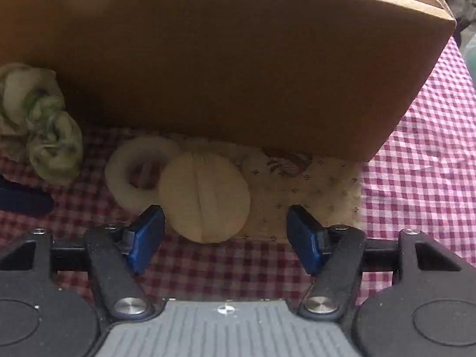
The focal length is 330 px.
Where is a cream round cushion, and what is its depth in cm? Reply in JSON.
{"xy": [205, 196], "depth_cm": 17.7}
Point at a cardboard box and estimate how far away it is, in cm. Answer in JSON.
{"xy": [177, 46], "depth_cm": 15.2}
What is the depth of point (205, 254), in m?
0.17
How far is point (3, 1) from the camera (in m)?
0.14
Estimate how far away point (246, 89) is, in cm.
16.8
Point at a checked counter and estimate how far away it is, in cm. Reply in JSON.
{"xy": [425, 177], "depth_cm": 20.4}
